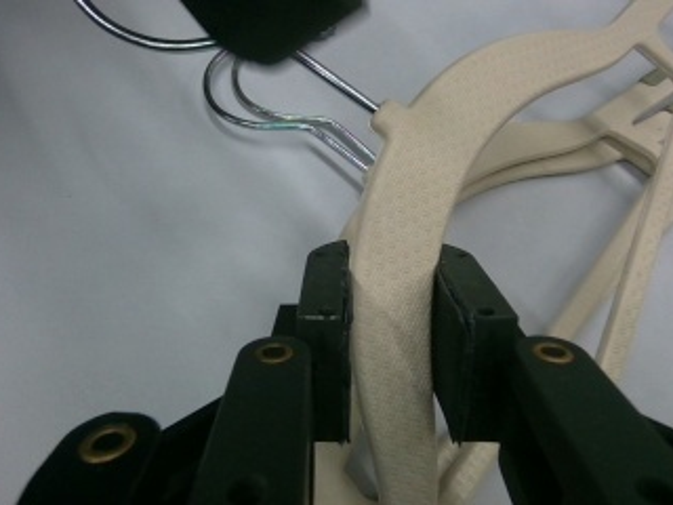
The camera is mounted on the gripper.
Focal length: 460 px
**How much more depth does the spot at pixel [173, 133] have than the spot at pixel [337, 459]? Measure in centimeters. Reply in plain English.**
Taking the spot at pixel [337, 459] as the reference, the spot at pixel [173, 133] is farther away by 6.7 cm.

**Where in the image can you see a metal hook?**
[284, 125]

